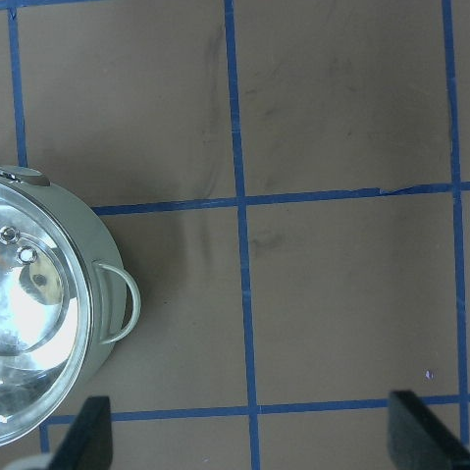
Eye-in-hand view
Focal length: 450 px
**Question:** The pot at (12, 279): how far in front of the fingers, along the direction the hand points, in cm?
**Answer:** 31.4 cm

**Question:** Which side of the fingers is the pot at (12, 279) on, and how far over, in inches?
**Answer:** 8.7 in to the left

